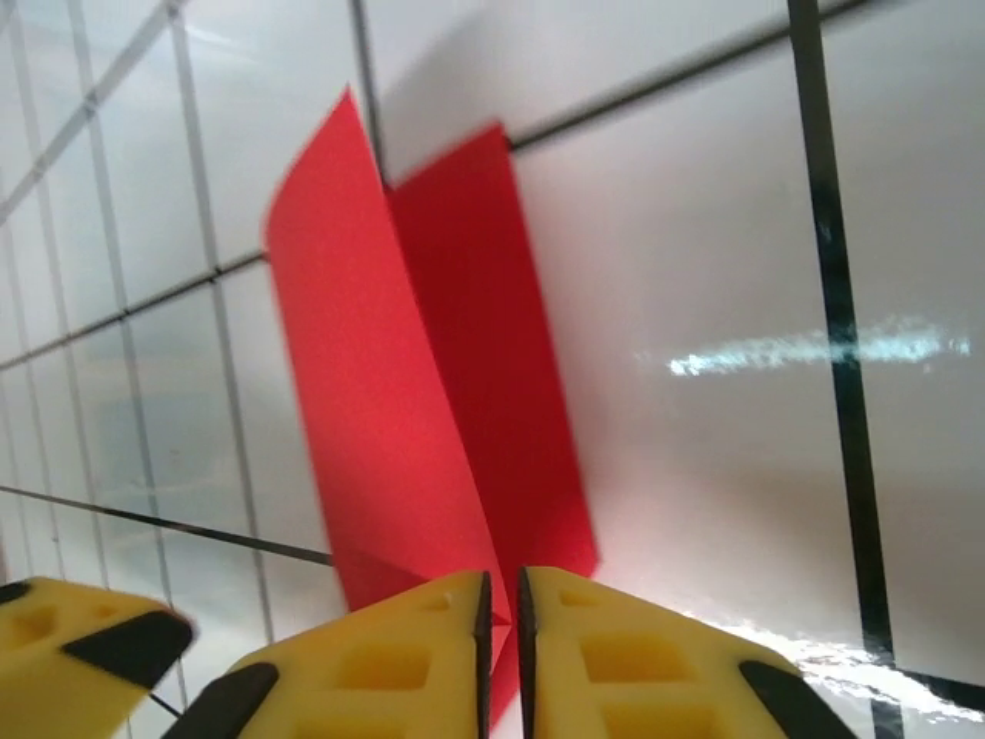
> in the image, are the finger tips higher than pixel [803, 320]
Nope
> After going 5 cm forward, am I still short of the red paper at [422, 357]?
Yep
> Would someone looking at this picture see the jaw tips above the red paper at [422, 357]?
Nope
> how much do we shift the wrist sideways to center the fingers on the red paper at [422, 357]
Left: 1.8 cm
